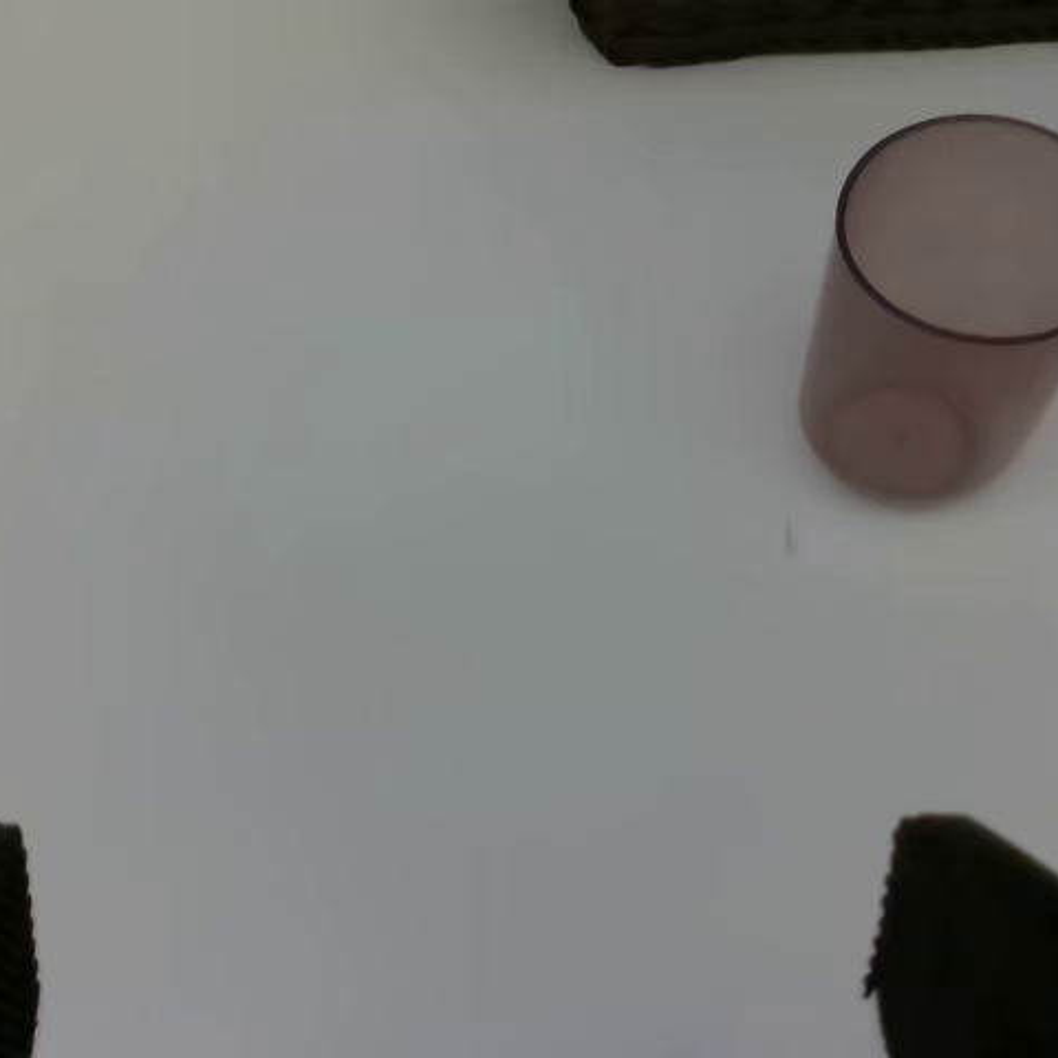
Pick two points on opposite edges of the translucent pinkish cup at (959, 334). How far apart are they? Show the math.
Physical size ≈ 10.2 cm
Endpoints: (927, 497), (1002, 119)
Size in pixels = √((1002 − 927)² + (497 − 119)²) = 385 px
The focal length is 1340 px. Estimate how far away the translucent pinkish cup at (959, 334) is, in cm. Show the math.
Depth = focal length × physical size / size in pixels = 1340 × 10.2 / 385 = 35.5 cm
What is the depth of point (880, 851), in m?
0.350
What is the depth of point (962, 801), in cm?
35.3
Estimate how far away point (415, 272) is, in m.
0.445
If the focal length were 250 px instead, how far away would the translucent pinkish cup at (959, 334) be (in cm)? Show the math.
Depth = focal length × physical size / size in pixels = 250 × 10.2 / 385 = 6.6 cm
